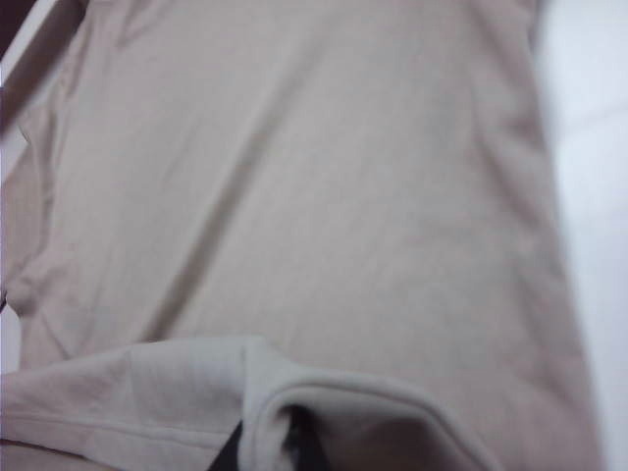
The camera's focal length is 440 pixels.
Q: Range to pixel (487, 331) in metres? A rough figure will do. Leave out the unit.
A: 0.16
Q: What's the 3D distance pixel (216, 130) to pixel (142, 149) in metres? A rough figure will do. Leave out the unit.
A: 0.10
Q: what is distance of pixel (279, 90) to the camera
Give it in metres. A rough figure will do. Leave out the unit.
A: 0.26
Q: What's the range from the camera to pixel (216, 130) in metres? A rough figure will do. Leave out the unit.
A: 0.29
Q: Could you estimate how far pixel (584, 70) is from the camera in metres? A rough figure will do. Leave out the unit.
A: 0.15
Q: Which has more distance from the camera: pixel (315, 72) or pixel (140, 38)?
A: pixel (140, 38)
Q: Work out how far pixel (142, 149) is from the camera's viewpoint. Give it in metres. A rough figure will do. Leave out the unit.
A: 0.36
